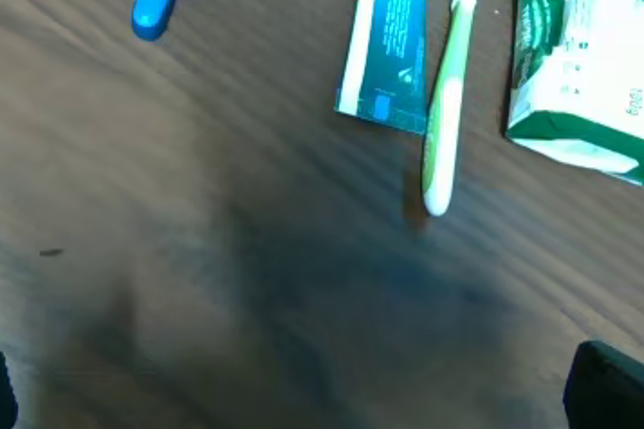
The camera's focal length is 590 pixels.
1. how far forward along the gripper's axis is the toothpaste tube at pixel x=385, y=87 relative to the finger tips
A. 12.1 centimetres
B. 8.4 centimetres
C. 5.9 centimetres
A. 12.1 centimetres
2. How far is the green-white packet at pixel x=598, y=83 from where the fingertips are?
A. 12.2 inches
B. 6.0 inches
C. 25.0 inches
B. 6.0 inches
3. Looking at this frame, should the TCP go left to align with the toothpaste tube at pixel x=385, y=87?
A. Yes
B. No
B. No
